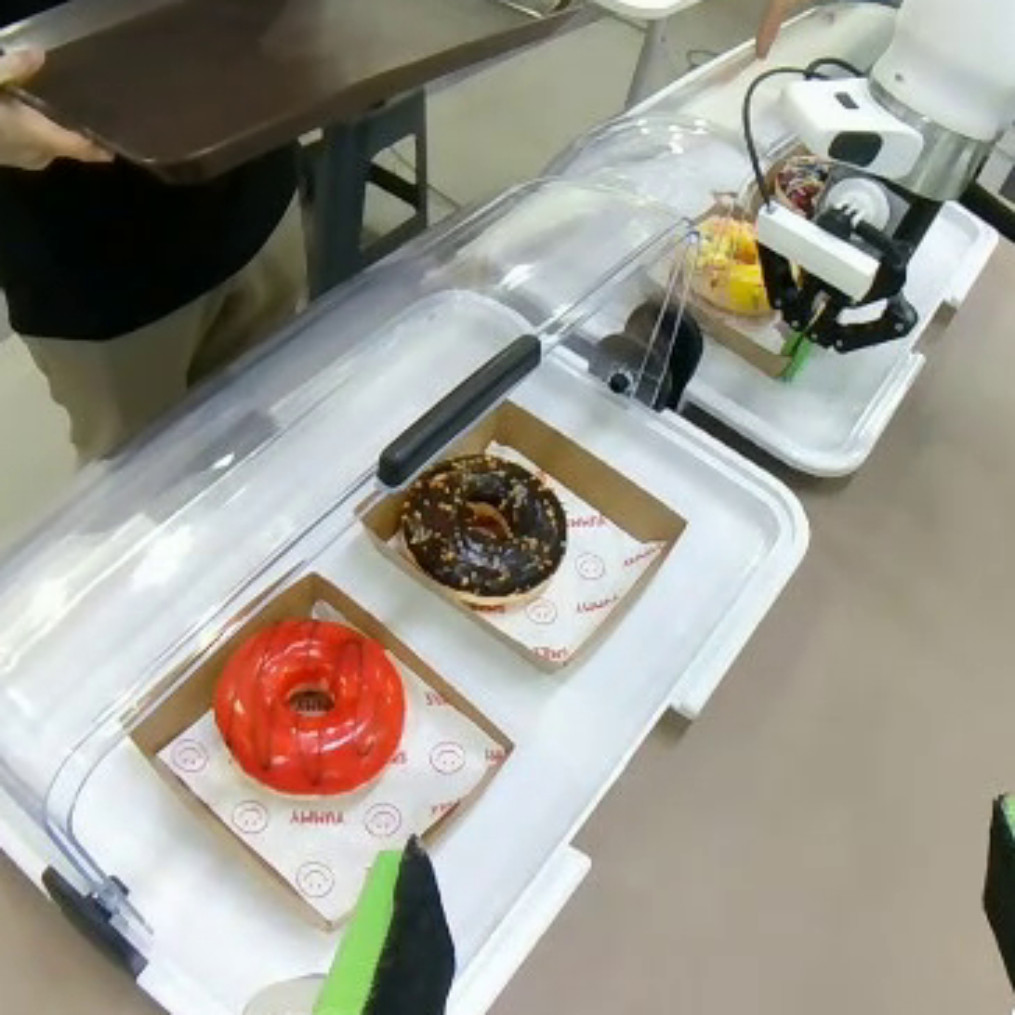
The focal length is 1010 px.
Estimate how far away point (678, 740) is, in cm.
59.3
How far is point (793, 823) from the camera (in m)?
0.587
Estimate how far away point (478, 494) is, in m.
0.599
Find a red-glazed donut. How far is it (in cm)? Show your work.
Location: (310, 701)
Edge pixels: (216, 706), (405, 706)
Size in the image = 405 - 216 = 189 px
True size ≈ 9.5 cm
Distance = focal length × true size / size in the image = 1010 × 9.5 / 189 = 50.8 cm
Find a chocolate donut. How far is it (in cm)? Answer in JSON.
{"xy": [486, 525], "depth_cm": 59.1}
